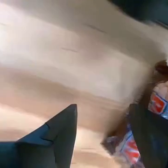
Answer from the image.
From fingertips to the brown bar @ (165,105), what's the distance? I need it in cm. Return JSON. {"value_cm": 4.1}
